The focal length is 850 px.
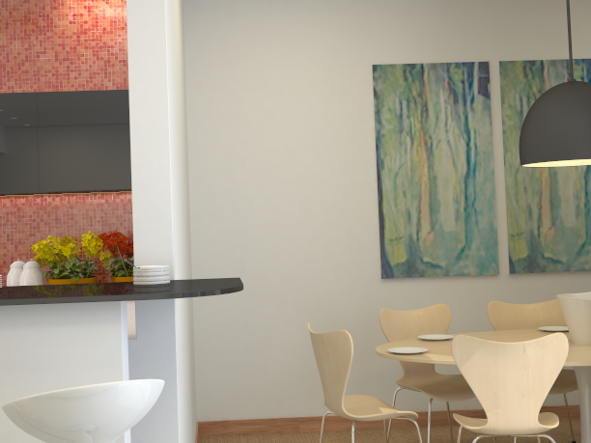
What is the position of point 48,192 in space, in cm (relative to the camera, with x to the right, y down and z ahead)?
(-161, -19, 550)

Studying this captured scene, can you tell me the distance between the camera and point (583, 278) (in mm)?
6160

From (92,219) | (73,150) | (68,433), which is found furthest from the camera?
(92,219)

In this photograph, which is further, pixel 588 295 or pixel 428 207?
pixel 428 207

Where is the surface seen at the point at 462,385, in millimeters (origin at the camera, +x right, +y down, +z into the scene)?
(971, 959, 5110)

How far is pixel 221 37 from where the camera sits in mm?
5940

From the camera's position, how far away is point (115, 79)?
19.3ft

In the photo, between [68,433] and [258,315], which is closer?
[68,433]

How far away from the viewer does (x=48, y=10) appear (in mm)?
5829

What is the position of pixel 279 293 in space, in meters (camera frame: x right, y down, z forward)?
(-0.11, 0.50, 5.96)

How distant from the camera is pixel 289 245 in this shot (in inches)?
235

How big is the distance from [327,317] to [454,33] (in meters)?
2.20

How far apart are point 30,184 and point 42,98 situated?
0.57 metres

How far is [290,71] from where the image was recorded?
598cm

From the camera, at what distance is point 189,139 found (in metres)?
5.91

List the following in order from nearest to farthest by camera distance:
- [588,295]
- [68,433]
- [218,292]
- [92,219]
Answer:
[68,433] → [218,292] → [588,295] → [92,219]

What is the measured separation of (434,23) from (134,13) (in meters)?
3.17

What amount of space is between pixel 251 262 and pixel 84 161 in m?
1.34

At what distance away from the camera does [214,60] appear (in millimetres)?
5933

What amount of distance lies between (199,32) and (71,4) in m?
0.91

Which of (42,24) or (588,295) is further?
(42,24)

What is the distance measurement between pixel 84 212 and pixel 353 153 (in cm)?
192

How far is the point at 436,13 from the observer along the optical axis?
6.08 metres
